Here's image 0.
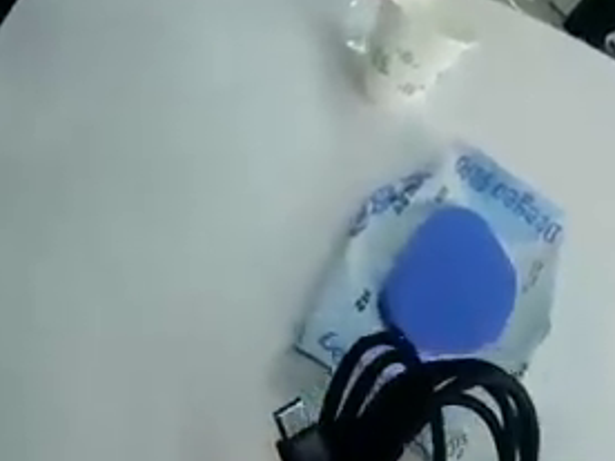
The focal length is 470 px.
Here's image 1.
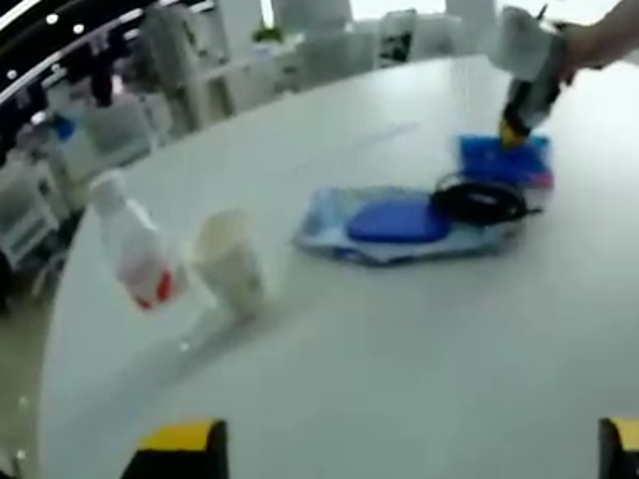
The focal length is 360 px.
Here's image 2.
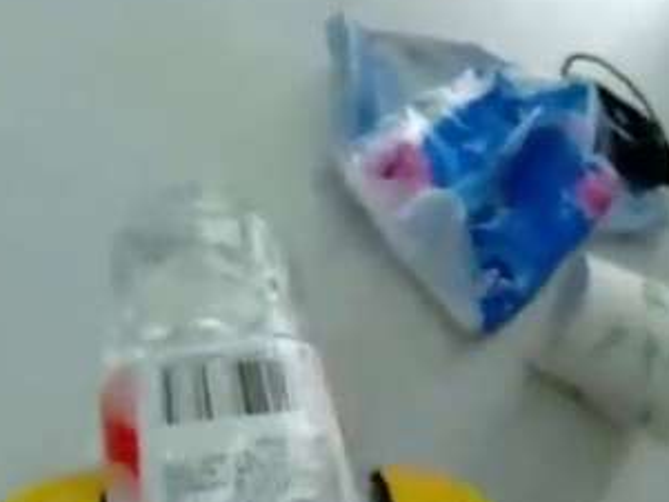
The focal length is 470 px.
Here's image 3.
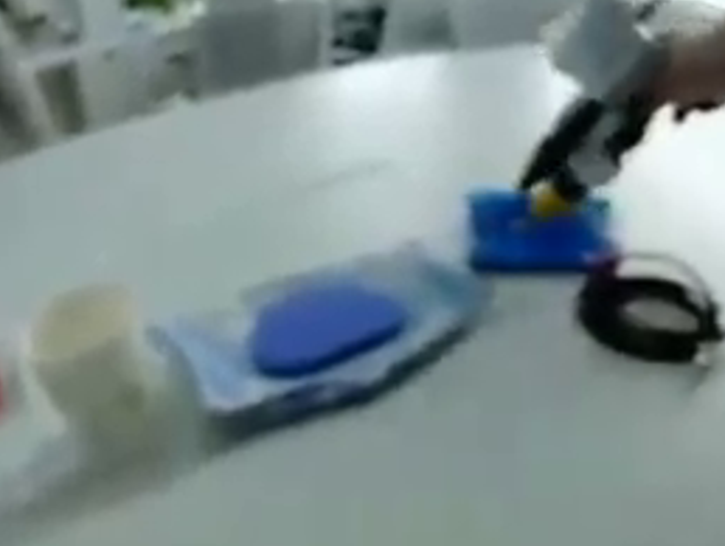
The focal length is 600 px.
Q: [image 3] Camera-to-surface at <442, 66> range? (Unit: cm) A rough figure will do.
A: 128 centimeters.
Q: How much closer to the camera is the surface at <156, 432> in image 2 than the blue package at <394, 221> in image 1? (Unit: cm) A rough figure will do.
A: 30 centimeters.
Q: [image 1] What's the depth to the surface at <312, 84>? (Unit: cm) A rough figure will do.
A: 189 centimeters.
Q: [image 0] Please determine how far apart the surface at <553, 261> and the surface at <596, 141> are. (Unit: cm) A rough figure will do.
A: 28 centimeters.
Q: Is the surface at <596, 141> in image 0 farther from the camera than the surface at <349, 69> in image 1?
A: No.
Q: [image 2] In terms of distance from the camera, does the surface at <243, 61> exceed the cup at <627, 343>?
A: Yes.
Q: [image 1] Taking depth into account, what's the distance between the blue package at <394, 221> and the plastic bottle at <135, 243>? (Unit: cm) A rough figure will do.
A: 26 centimeters.
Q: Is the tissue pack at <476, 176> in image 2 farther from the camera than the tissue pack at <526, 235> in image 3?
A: No.
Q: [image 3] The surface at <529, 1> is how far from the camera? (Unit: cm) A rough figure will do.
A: 271 centimeters.
